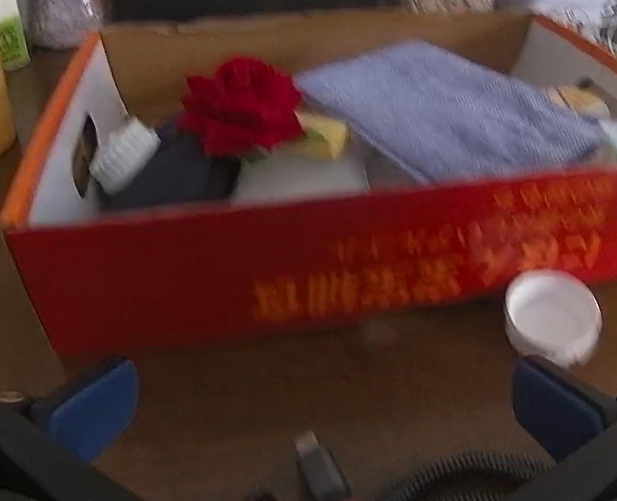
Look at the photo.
Question: Estimate the distance from the camera to the spot at (583, 361). In cm, please. Use a full sentence.
Answer: The estimated depth of the spot at (583, 361) from the camera is 23.2 cm.

Question: Estimate the distance from the camera to the spot at (461, 480). In cm, please. Use a full sentence.
Answer: The estimated depth of the spot at (461, 480) from the camera is 19.0 cm.

Question: Estimate the distance from the camera to the spot at (113, 378). In cm, please. Use a full sentence.
Answer: The estimated depth of the spot at (113, 378) from the camera is 12.2 cm.

Question: Estimate the distance from the camera to the spot at (46, 57). In cm, please. Use a full sentence.
Answer: The estimated depth of the spot at (46, 57) from the camera is 53.1 cm.

Question: Estimate the distance from the camera to the spot at (80, 401). In cm, please. Use a full sentence.
Answer: The estimated depth of the spot at (80, 401) from the camera is 10.9 cm.

Question: Estimate the distance from the camera to the spot at (253, 112). In cm, please. Use a full sentence.
Answer: The estimated depth of the spot at (253, 112) from the camera is 25.4 cm.

